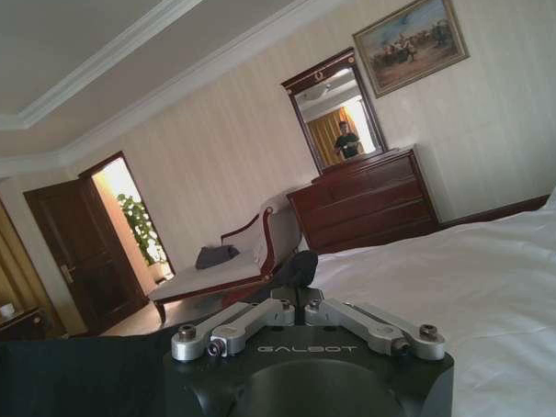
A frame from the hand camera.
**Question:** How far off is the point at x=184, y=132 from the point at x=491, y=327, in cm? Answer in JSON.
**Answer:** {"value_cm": 382.5}

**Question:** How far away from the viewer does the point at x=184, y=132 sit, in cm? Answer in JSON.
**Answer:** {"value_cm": 408.9}

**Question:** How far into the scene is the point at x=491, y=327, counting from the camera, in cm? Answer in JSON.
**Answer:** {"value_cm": 75.9}

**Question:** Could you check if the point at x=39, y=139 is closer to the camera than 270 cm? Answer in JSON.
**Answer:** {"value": false}

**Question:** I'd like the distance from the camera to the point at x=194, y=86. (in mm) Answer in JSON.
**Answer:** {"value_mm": 3896}

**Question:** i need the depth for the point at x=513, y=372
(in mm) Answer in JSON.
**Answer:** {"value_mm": 630}

